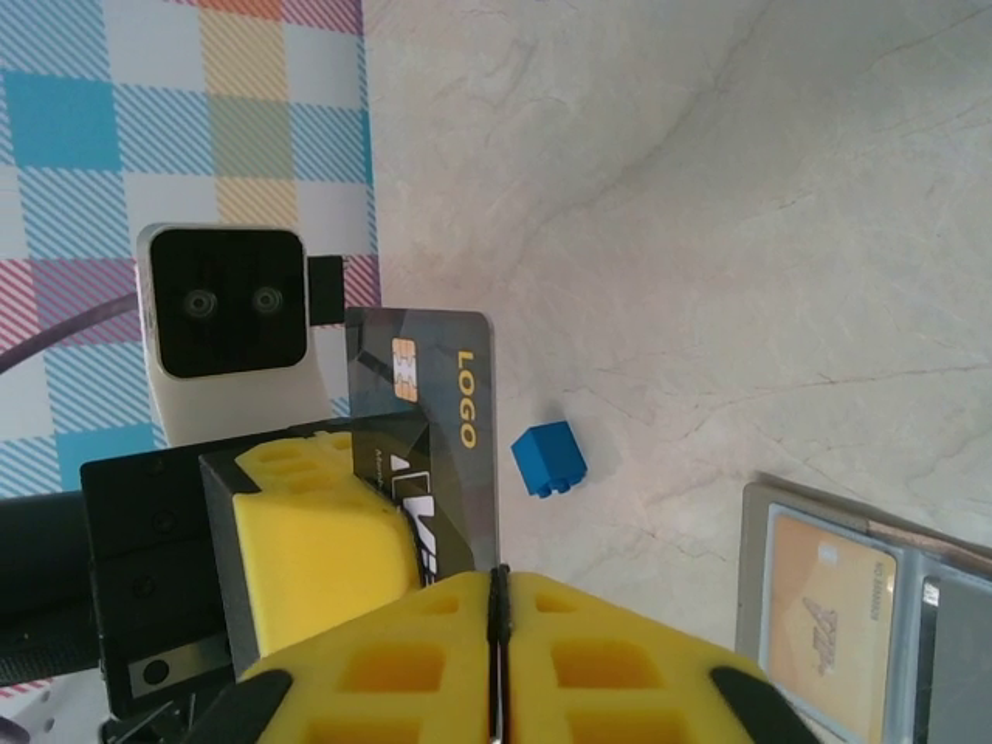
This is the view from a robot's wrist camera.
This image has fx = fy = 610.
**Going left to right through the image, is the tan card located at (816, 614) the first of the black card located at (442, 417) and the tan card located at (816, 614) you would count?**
No.

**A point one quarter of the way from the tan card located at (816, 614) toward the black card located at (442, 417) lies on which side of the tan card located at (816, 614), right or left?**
Left.

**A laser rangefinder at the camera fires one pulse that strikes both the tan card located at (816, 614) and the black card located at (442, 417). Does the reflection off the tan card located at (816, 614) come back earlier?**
No.

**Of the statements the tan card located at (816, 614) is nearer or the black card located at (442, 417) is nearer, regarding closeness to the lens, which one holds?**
The black card is nearer.

